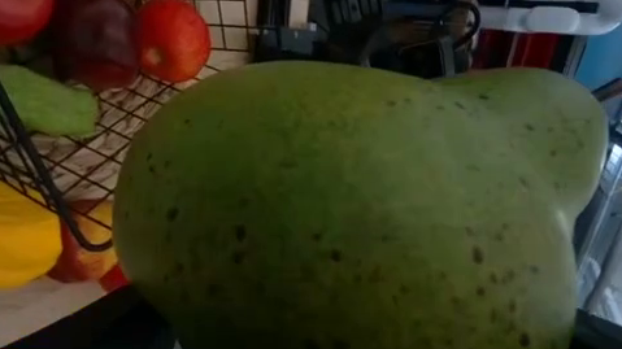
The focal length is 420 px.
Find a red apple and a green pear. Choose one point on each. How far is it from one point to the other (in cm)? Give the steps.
Red apple: at (172, 27), depth: about 37.5 cm
Green pear: at (351, 200), depth: about 6.1 cm
Gap across the image: about 19.5 cm
Depth gap = 37.5 - 6.1 = 31.4 cm
Straight-line distance = sqrt(gap across the image^2 + depth gap^2) = sqrt(19.5^2 + 31.4^2) = 37.0 cm
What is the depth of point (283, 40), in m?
0.65
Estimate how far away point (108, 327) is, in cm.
6.9
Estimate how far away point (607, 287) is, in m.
3.66
